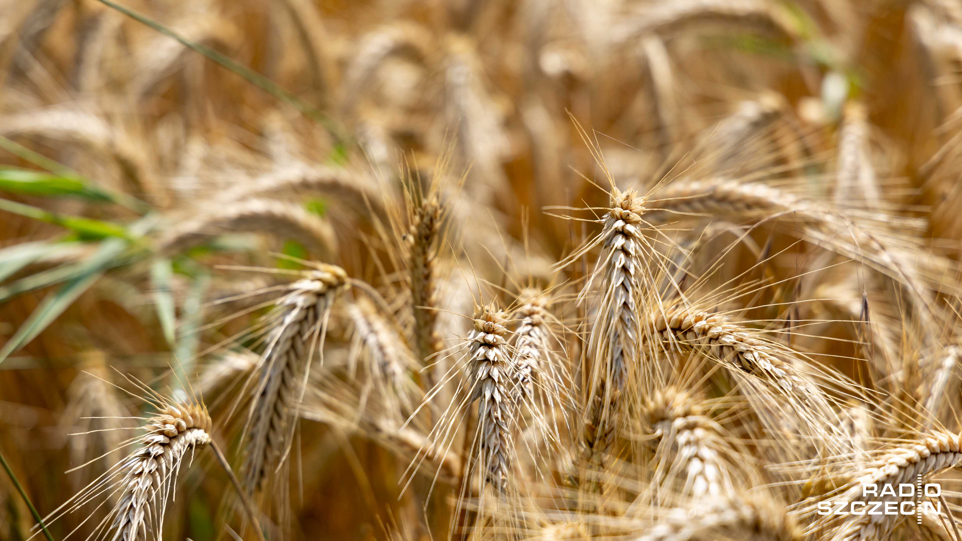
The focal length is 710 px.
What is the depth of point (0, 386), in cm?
42.5
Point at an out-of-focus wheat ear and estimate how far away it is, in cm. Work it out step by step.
Position in the image: (813, 229)
Endpoints: (672, 183), (957, 284)
Span in pixels = sqrt((957 - 672)**2 + (284 - 183)**2) = 302 px
True span ~ 12.0 cm
Depth = focal length * true span / span in pixels = 710 * 12.0 / 302 = 28.2 cm
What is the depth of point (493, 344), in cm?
21.4
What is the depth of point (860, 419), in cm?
25.9
